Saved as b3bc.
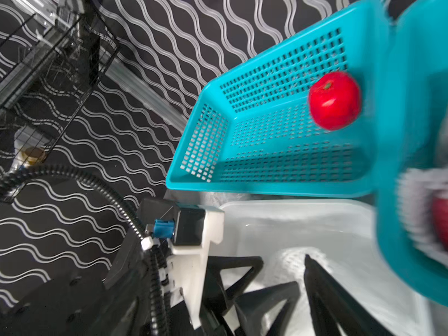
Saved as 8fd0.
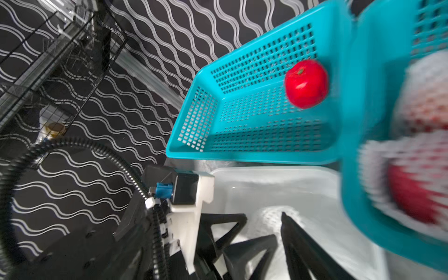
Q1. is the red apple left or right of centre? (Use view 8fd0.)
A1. Right.

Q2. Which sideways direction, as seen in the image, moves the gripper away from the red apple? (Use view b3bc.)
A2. Left.

